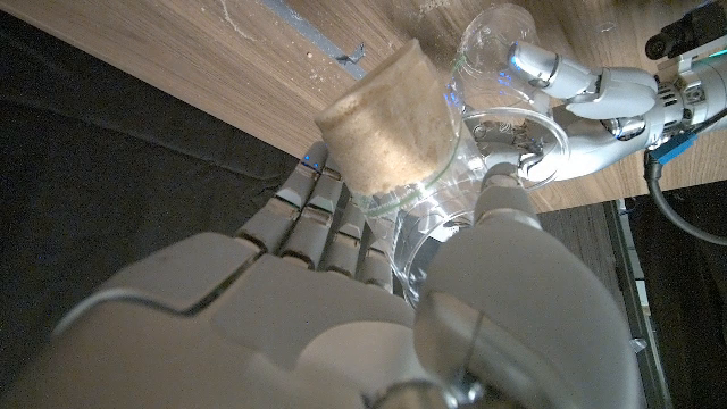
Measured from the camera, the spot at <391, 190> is 10.7 centimeters away.
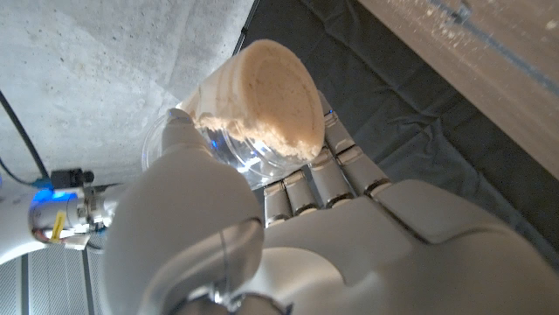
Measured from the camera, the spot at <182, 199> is 5.1 centimeters away.
